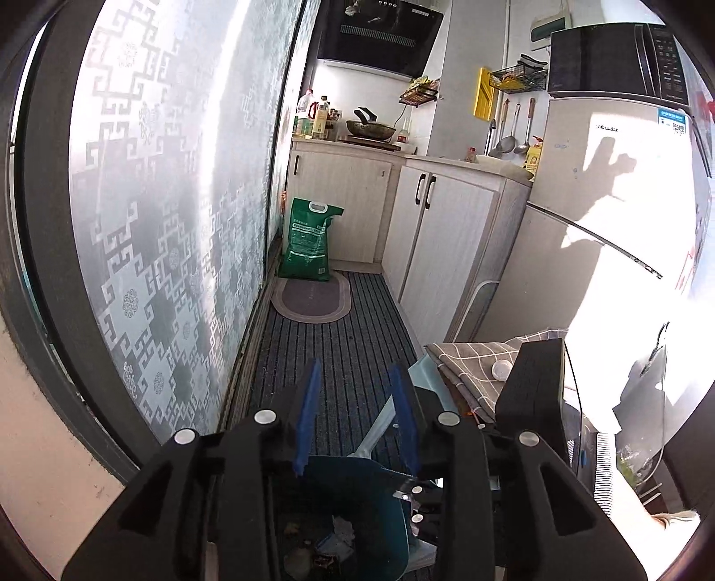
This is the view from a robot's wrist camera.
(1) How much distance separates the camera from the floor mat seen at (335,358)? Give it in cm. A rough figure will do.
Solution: Around 97cm
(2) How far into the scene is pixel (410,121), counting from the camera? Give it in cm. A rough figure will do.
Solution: Around 157cm
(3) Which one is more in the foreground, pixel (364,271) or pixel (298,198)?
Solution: Pixel (298,198)
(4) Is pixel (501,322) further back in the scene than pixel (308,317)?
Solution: Nope
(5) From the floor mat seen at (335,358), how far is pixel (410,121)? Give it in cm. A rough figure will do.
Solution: Around 159cm
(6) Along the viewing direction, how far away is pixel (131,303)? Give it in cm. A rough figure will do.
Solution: Around 21cm
